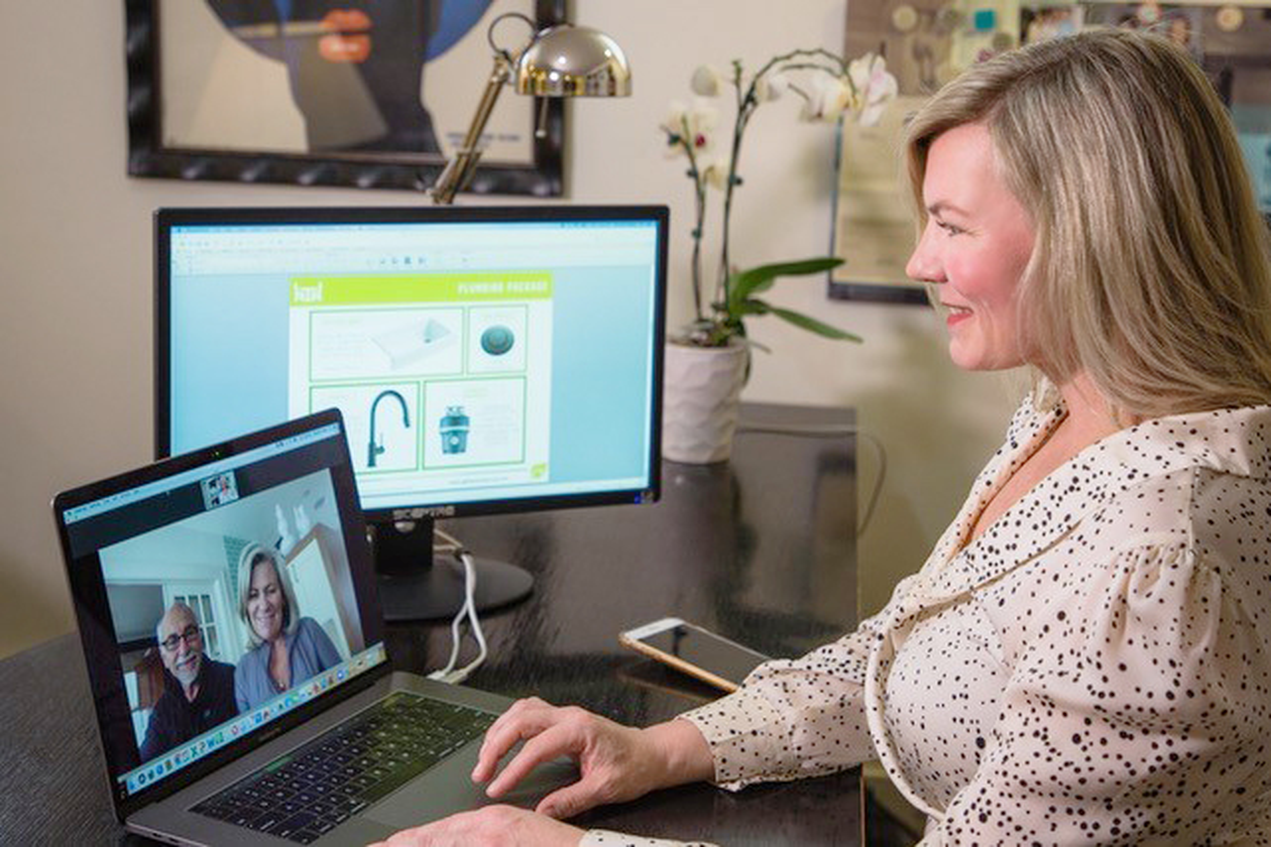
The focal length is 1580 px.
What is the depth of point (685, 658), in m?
1.522
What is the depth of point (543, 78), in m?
1.851
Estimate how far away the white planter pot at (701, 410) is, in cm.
221.3
